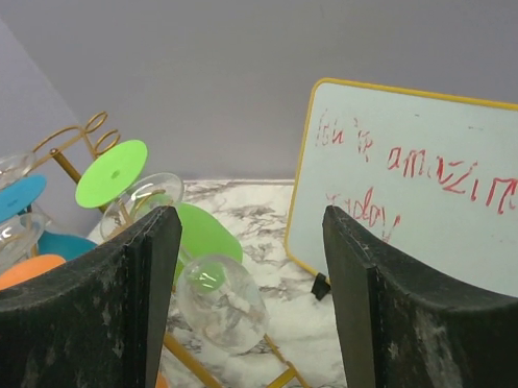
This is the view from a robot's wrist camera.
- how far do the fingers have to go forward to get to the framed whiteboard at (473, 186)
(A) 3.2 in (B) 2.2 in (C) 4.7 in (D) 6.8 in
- D
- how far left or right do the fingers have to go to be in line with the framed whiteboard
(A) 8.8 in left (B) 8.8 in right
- B
